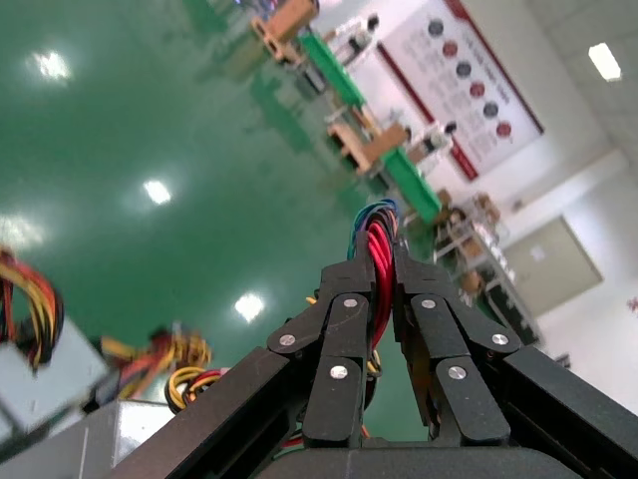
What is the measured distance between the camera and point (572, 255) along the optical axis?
23.346 feet

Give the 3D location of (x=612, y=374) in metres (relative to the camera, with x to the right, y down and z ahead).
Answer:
(4.214, 1.943, 5.866)

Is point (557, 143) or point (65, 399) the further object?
point (557, 143)

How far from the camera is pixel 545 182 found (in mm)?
7091

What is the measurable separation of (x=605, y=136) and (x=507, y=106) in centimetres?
172.3

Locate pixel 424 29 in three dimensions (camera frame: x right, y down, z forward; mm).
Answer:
(1616, -3212, 6553)

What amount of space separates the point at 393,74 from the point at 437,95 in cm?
78.0

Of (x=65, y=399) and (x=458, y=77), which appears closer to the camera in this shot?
(x=65, y=399)

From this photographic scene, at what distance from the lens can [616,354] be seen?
239.29 inches

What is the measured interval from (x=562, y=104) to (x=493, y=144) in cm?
124.6

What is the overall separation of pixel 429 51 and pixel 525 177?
2.631 meters

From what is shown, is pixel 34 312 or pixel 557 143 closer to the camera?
pixel 34 312

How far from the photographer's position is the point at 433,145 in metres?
6.356

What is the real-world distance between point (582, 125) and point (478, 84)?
185.9 centimetres

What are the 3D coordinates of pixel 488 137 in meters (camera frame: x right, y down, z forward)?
(2.789, -1.674, 6.931)

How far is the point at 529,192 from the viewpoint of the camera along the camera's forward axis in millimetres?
7180

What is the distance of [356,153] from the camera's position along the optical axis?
213.05 inches

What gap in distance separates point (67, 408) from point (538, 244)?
25.872 ft

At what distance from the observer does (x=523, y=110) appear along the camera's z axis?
672.9 cm

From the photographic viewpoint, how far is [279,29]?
524.7 cm

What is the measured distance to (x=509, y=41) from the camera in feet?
21.596
